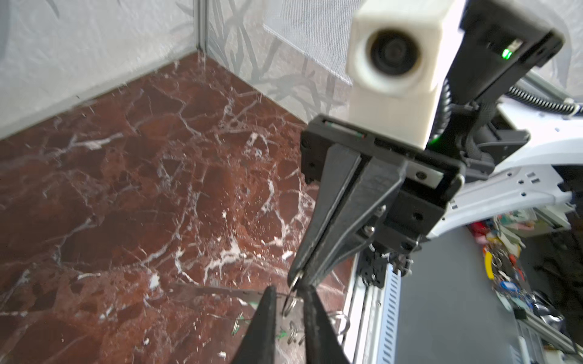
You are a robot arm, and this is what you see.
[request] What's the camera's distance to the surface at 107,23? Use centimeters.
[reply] The surface at 107,23 sits about 46.1 cm away.
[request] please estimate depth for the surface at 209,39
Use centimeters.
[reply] Maybe 70.8 cm.
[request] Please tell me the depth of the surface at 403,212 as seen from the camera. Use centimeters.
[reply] It's roughly 14.0 cm from the lens.
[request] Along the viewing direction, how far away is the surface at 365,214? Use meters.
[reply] It's roughly 0.107 m from the lens.
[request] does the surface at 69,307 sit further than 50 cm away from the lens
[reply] No.
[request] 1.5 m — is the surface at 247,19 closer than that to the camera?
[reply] Yes.
